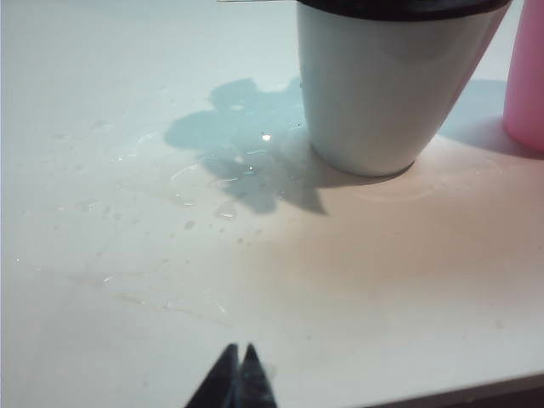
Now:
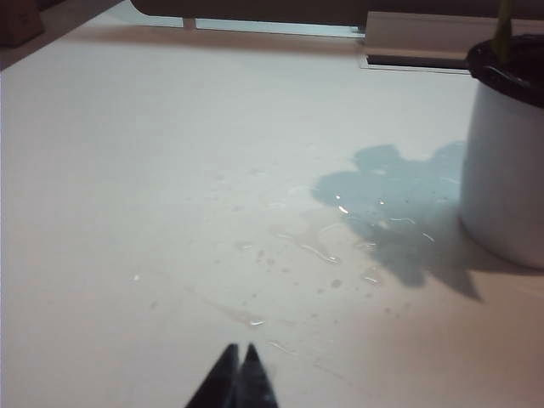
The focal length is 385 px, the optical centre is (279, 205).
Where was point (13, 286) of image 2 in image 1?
out of view
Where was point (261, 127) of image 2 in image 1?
[107, 75]
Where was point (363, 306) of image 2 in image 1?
[216, 241]
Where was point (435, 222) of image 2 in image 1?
[289, 149]
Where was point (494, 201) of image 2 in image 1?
[327, 119]
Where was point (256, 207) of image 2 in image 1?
[101, 162]
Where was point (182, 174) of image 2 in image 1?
[12, 139]
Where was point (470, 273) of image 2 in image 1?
[318, 191]
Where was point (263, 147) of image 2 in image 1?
[110, 96]
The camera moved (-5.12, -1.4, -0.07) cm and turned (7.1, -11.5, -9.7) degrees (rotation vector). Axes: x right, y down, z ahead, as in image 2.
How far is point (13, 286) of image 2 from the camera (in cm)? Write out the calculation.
Match in image 1: out of view, so can't triangulate
Depth by eye: about 25.6 cm
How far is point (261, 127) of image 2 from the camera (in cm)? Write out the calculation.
Match in image 1: (107, 75)
Lens distortion: small
With the camera's turn undone = (107, 75) rotated by (-7.1, 11.5, 9.7) degrees = (215, 114)
Disparity in x = 215 - 261 = -46 px
Pixels from centre = 215 - 279 = -64 px
Depth = (focal length * move right - pixels from centre * move ahead) / disparity = (385 * (-5.12) - (-64) * (-0.07)) / (-46) = (-1971.2 - 4.48) / (-46) = -1975.68 / (-46) = 42.9 cm
